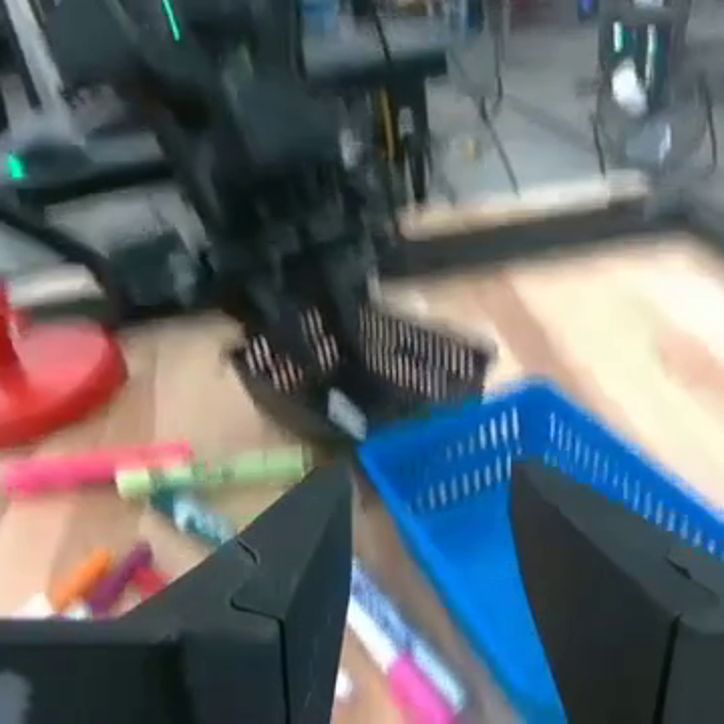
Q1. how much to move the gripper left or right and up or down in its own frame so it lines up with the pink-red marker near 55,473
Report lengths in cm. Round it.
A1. 21 left and 15 down

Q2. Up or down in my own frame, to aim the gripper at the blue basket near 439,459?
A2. down

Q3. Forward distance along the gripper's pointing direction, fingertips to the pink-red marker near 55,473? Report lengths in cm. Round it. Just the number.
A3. 27

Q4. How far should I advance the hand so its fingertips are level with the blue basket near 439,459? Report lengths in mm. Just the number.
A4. 212

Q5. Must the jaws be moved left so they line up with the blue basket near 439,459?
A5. No.

